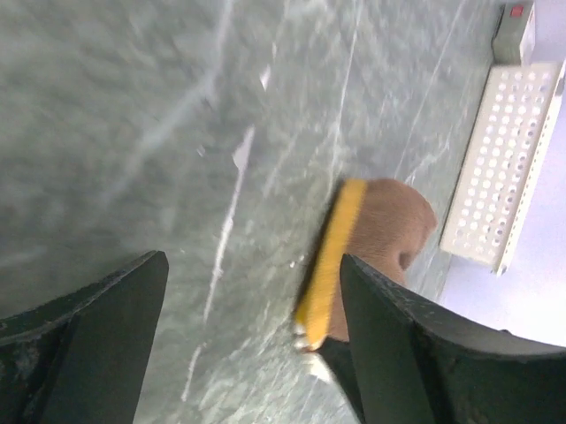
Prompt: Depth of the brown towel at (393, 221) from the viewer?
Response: 25.2 centimeters.

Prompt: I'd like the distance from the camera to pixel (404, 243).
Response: 25.3 centimeters.

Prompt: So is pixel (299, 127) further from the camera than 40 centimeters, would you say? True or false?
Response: False.

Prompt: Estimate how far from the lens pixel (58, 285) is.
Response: 12.6 centimeters.

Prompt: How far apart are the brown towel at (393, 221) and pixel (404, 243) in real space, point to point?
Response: 1.6 centimeters.

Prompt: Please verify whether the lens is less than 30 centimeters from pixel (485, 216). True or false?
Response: False.

